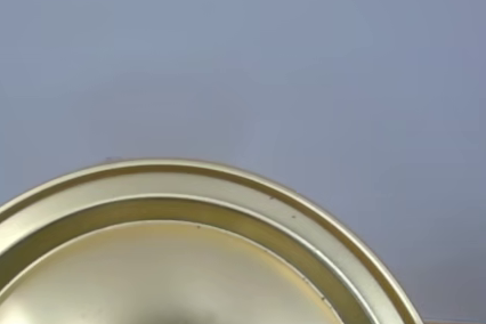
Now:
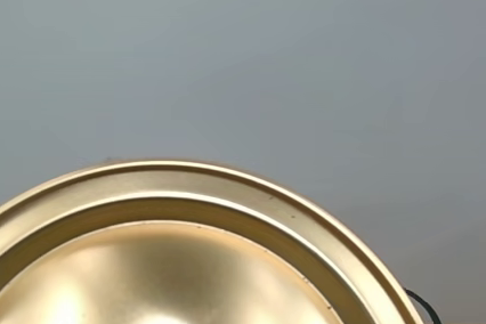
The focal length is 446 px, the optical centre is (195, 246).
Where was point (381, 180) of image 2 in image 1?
out of view
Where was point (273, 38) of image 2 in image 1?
out of view
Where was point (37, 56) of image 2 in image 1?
out of view
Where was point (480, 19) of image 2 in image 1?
out of view
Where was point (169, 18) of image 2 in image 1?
out of view
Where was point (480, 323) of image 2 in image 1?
out of view
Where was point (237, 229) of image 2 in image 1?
moved
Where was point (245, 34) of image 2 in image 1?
out of view
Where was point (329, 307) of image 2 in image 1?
moved
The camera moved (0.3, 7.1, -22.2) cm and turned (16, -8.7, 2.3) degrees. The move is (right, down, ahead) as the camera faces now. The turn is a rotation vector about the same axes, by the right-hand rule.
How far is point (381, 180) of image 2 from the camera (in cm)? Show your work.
Match in image 1: out of view, so can't triangulate
Depth by eye: about 42.7 cm
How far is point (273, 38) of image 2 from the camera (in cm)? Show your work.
Match in image 1: out of view, so can't triangulate
Depth by eye: about 34.5 cm
